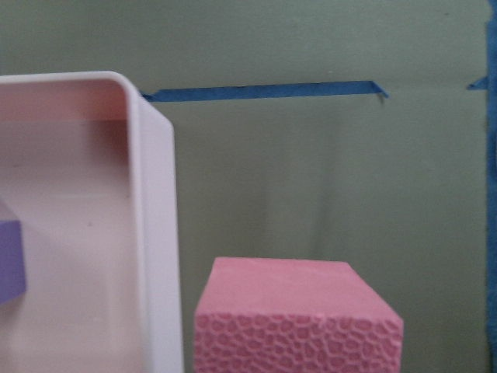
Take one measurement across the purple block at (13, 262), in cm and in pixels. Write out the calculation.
Real size ≈ 6.2 cm
Opposite edges: (13, 221), (13, 298)
Size in pixels = 298 - 221 = 77 px
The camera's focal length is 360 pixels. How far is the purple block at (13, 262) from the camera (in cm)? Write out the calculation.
Depth = focal length · real size / size in pixels = 360 · 6.2 / 77 = 29.0 cm
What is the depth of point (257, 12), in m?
0.282
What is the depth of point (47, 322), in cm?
30.5
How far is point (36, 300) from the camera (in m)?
0.304
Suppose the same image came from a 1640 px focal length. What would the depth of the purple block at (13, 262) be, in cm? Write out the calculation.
Depth = focal length · real size / size in pixels = 1640 · 6.2 / 77 = 132.1 cm
